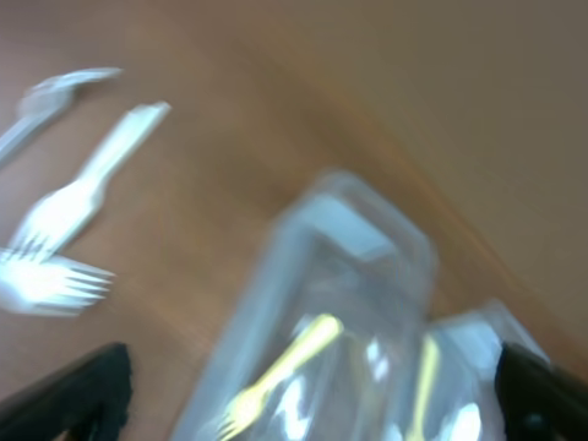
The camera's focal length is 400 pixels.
Given the gripper's current pointing direction, how far ahead of the fingertips is the pale utensil at pixel (x=324, y=330)? Round it. Use a full sentence.

Counting only the direction the gripper points, the pale utensil at pixel (x=324, y=330) is ahead of the jaw tips by 25 centimetres.

How far do I shift left or right to line up with the pale utensil at pixel (x=324, y=330)? Round it. Use a full sentence.

I need to move sideways to line up with the pale utensil at pixel (x=324, y=330), and the move is 1 centimetre right.

